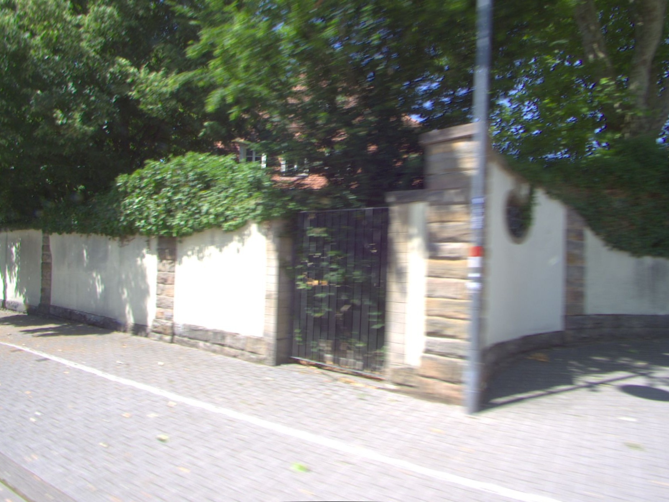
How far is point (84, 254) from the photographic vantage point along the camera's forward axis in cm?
936

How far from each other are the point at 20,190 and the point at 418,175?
471 inches

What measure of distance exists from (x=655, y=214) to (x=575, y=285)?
2.30m

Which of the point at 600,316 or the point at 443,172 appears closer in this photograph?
the point at 443,172

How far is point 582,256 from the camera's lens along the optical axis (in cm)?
731

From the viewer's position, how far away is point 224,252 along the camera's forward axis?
260 inches

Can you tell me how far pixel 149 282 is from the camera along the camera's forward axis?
7.81 m

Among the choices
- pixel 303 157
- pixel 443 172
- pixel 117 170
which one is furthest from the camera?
pixel 117 170

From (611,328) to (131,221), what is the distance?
9.19 m

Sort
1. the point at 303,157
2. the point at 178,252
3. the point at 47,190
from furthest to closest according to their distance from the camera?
1. the point at 47,190
2. the point at 178,252
3. the point at 303,157

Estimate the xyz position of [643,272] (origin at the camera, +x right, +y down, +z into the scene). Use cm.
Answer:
(589, 39, 788)

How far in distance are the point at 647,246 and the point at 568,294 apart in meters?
2.17

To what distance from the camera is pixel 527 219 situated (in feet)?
21.1

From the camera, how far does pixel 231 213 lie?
20.8 ft

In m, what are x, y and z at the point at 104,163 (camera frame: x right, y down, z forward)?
(-5.24, -1.92, 9.33)

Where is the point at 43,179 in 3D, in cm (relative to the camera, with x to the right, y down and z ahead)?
(-832, -197, 1168)

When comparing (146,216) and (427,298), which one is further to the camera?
(146,216)

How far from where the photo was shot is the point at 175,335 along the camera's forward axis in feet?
23.6

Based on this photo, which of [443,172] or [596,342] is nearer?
[443,172]

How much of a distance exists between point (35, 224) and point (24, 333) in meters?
4.07

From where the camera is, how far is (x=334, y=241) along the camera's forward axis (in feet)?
19.9

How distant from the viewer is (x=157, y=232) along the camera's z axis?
7332 mm

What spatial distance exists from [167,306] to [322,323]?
3.07m
